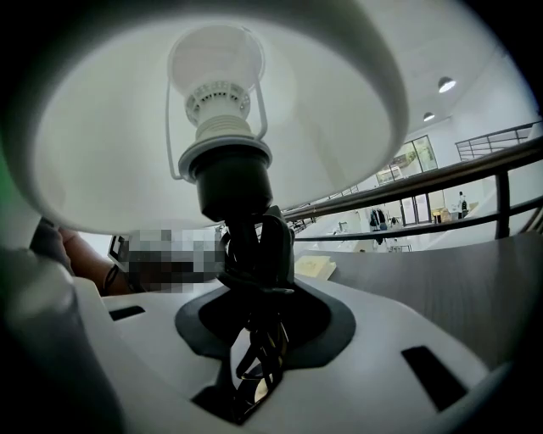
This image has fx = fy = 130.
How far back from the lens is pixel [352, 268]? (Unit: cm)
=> About 47.4cm.
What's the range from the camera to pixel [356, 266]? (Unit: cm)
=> About 46.9cm.
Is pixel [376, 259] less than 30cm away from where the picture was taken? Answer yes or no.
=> No.
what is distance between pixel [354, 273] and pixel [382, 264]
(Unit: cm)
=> About 12.2cm.
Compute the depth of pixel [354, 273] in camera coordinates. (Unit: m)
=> About 0.439m.
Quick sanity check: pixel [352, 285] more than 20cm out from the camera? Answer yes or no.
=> Yes.
